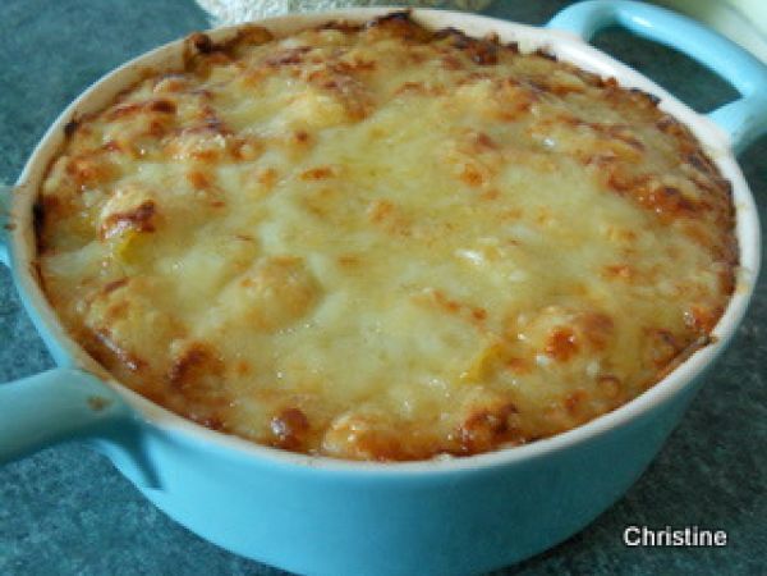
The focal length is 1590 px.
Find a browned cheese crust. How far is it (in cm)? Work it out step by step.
Position in the image: (385, 240)
Edge pixels: (37, 229), (733, 255)
Size in pixels = √((733 - 37)² + (255 - 229)²) = 696 px
Physical size ≈ 20.1 cm
Depth = focal length × physical size / size in pixels = 1590 × 20.1 / 696 = 45.9 cm
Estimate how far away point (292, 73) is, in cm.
51.9
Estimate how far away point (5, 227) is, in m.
0.453
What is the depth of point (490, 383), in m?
0.426
